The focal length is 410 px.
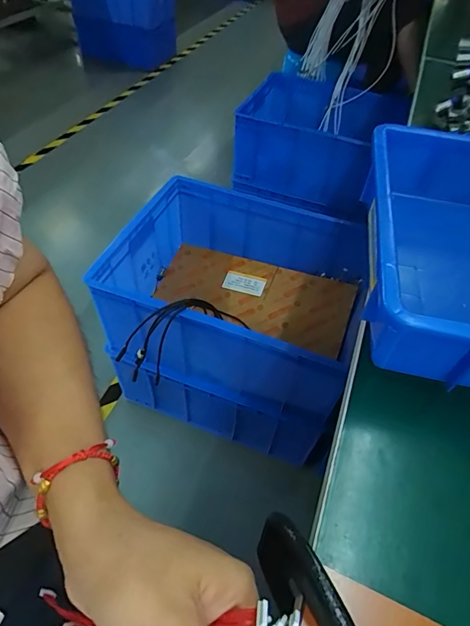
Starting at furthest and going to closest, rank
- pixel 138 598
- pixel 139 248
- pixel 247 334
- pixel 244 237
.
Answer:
pixel 244 237 > pixel 139 248 > pixel 247 334 > pixel 138 598

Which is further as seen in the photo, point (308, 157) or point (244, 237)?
point (308, 157)

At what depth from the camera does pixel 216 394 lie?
34.55 inches

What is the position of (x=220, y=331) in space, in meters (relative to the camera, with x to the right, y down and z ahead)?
(-0.026, 0.033, 0.729)

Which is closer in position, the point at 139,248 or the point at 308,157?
the point at 139,248

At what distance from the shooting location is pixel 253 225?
1005mm

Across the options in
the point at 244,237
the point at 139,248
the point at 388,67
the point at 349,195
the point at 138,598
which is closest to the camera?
the point at 138,598

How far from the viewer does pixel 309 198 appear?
1.32m

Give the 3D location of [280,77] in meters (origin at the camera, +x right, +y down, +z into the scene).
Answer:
(0.161, -0.828, 1.439)

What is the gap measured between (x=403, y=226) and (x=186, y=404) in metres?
0.70

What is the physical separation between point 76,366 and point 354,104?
1.52 m

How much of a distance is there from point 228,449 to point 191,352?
336 millimetres

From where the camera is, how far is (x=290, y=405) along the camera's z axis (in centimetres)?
83.7

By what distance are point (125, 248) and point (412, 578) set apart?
0.75m

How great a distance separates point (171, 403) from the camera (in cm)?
100.8

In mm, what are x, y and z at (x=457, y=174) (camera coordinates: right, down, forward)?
(255, -159, 470)

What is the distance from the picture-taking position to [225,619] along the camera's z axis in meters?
0.20

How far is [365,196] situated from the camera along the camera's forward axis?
0.46m

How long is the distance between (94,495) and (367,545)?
16.5cm

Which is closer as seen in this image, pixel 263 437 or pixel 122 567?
pixel 122 567

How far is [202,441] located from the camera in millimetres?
1048

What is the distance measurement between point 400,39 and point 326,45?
0.35m

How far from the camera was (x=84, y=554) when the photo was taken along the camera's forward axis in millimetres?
206
